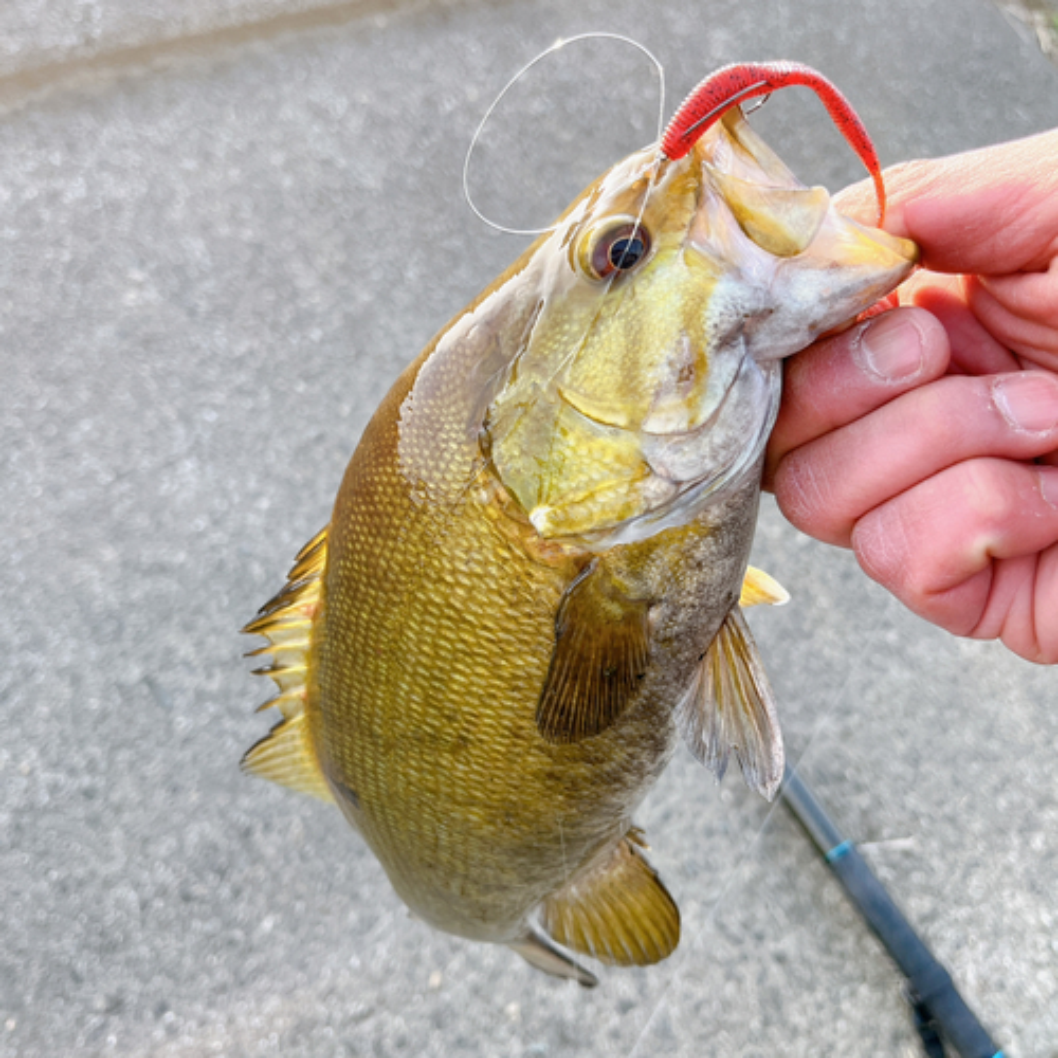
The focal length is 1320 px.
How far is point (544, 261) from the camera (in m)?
0.325
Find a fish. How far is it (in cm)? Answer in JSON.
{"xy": [566, 551], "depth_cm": 33.4}
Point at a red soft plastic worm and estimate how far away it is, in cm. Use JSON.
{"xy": [764, 85], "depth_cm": 29.4}
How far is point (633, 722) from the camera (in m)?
0.371
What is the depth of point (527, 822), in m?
0.379
